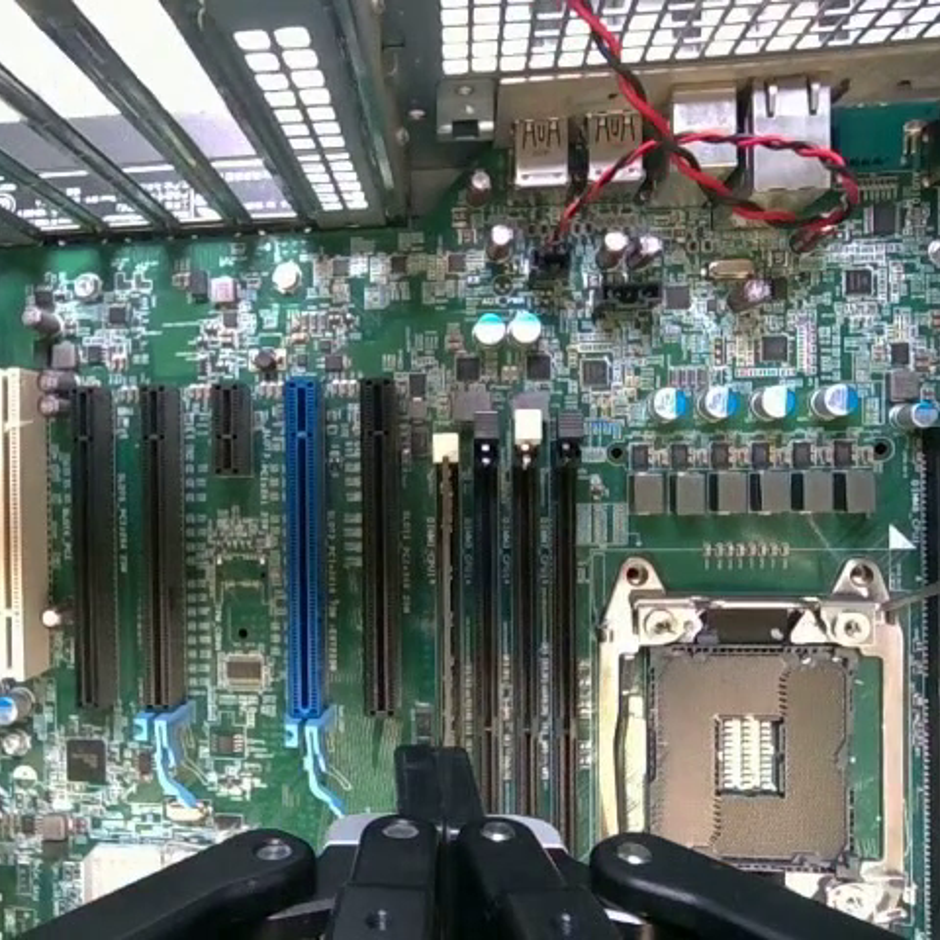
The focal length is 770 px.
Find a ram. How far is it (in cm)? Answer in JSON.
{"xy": [445, 586], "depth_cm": 20.4}
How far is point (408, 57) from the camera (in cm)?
16.3
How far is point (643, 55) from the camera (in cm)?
16.6
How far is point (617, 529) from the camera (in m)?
0.206
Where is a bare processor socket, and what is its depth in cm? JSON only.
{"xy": [747, 756], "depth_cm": 20.1}
